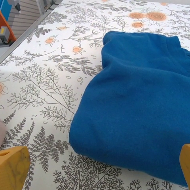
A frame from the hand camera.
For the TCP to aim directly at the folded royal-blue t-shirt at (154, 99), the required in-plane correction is 42mm to the right and 12mm up.
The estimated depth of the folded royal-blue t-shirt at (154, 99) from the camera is 131mm.
